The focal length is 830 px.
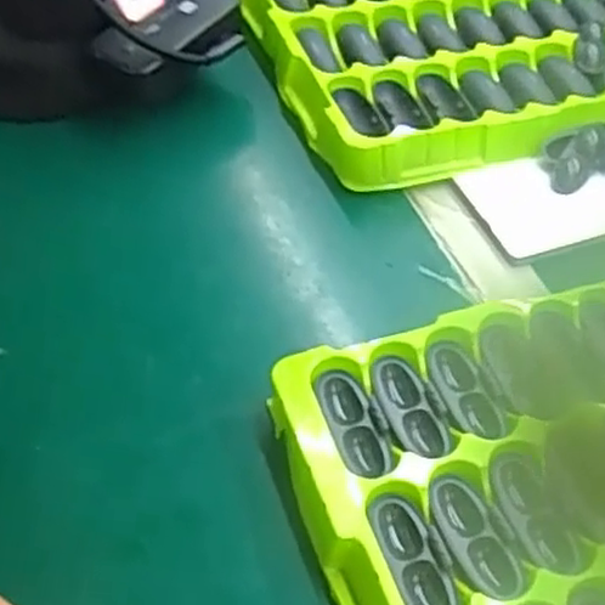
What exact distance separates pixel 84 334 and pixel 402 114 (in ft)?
0.814

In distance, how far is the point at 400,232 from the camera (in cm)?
52.6

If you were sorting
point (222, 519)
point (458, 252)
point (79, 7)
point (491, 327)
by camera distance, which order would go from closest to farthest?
point (222, 519) → point (491, 327) → point (458, 252) → point (79, 7)

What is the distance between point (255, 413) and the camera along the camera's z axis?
43.1cm

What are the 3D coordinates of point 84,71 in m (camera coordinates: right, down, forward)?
(-0.135, -0.143, 0.582)

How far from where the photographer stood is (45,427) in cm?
42.9

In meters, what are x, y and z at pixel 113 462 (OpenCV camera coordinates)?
(-0.090, 0.079, 0.411)

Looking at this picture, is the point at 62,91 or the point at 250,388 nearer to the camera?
the point at 250,388

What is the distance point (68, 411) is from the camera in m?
0.437

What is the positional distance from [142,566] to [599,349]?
253 mm

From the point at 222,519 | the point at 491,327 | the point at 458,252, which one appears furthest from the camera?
the point at 458,252

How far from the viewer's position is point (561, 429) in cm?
38.5

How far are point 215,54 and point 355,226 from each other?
0.151m

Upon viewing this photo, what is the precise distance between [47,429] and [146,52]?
25.5 centimetres

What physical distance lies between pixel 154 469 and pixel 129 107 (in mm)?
272

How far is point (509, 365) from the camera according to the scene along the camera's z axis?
422 mm

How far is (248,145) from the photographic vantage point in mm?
585

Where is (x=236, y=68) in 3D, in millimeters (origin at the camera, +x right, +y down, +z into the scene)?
(-41, -153, 596)

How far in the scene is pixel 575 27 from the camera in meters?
0.628

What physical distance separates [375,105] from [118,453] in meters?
0.288

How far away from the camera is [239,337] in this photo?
46.9 cm

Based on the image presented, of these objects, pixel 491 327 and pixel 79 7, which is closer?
pixel 491 327

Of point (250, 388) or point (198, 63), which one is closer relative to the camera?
point (250, 388)
